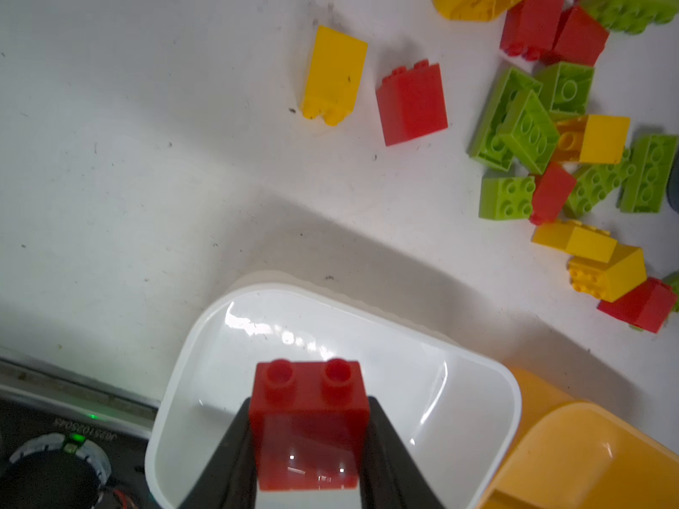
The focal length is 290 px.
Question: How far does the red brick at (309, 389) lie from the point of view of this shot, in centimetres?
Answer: 7.8 centimetres

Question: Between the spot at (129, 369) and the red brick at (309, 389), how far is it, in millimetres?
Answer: 204 millimetres

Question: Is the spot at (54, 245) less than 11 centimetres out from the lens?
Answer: No

